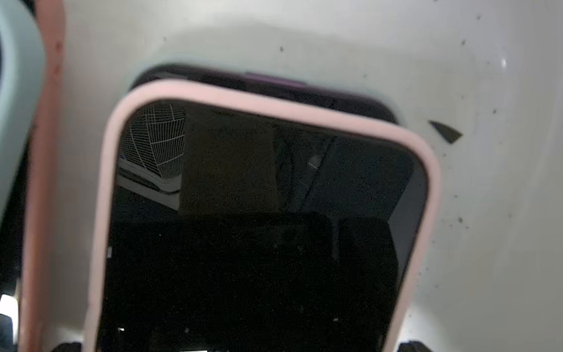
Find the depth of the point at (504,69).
Roughly 0.106 meters.

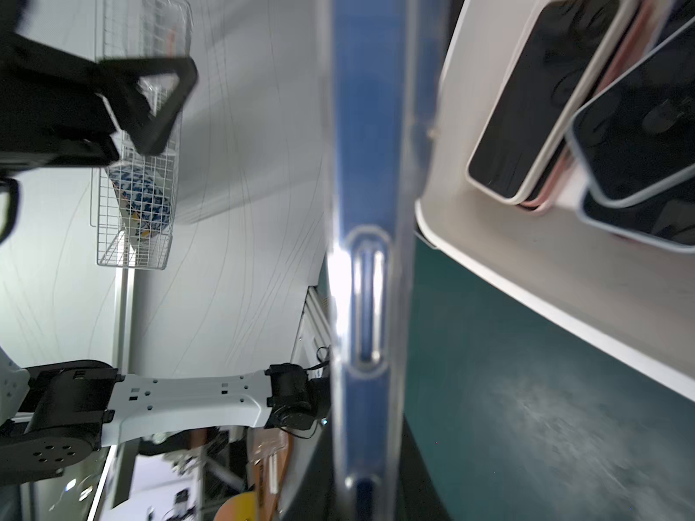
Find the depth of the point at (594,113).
Roughly 0.190 meters.

